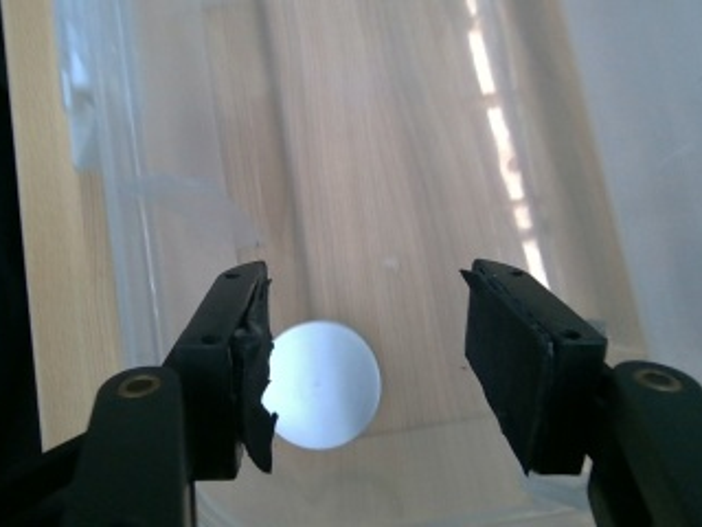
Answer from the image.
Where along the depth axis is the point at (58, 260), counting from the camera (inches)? around 8.5in
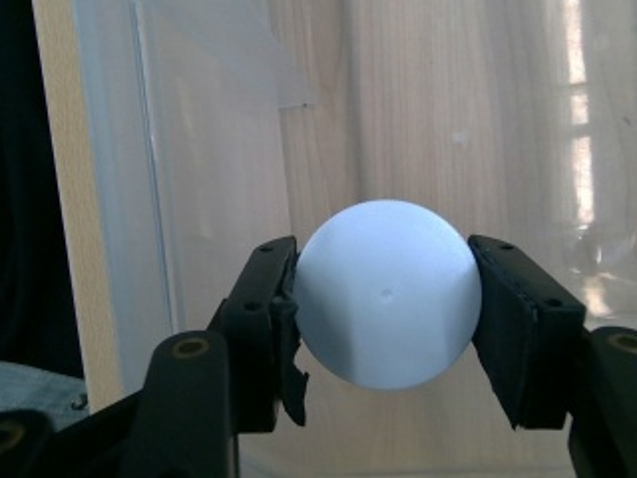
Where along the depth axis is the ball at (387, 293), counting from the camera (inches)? around 3.4in
